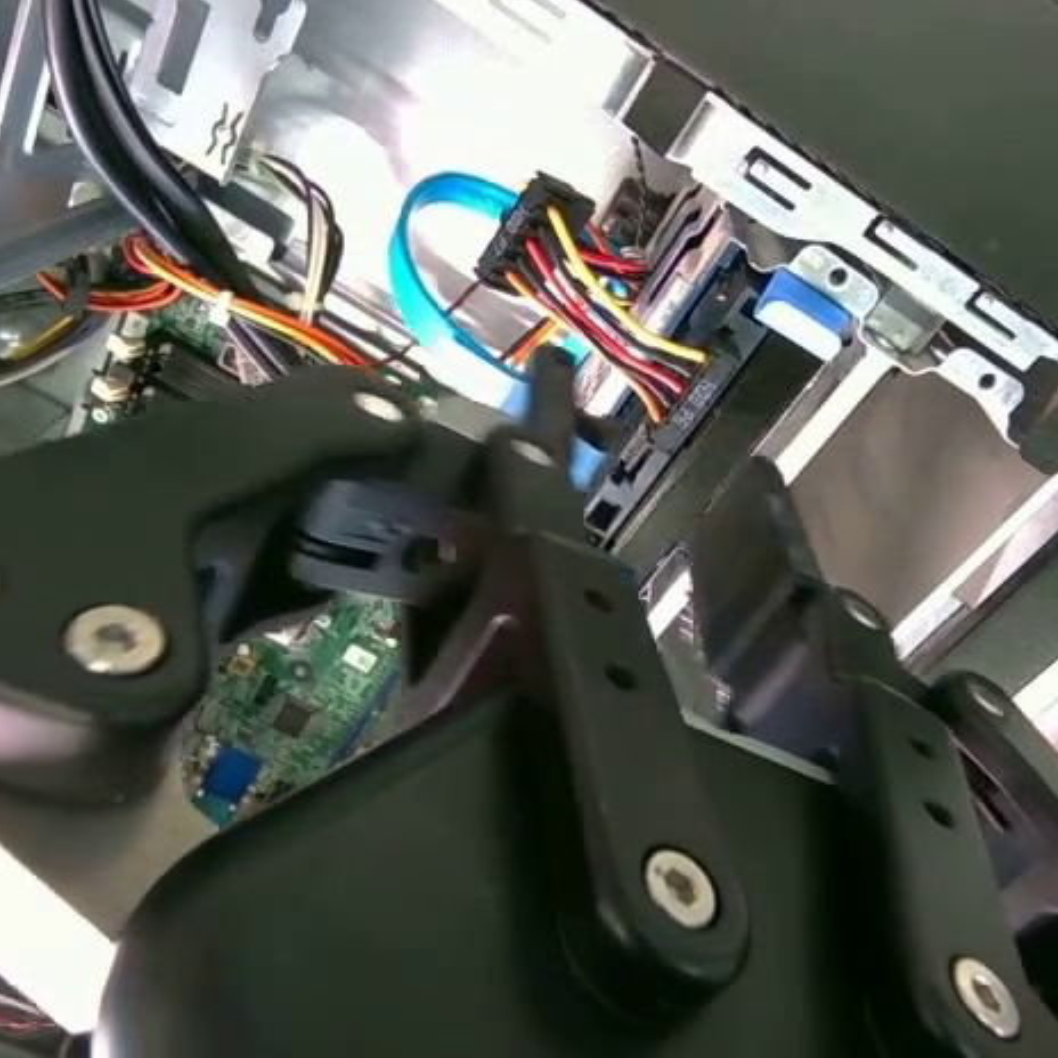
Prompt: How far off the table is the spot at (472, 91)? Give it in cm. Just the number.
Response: 0.0

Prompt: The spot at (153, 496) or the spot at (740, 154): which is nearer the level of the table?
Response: spot at (740, 154)

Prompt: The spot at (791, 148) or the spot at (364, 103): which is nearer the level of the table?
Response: spot at (364, 103)

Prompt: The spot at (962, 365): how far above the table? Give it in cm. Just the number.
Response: 15.9

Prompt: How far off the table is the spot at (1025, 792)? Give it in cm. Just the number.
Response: 24.6

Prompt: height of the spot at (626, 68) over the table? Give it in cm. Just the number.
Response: 16.9

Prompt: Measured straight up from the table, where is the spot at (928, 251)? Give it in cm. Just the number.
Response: 17.1

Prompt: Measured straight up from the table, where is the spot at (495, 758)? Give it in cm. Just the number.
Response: 26.9

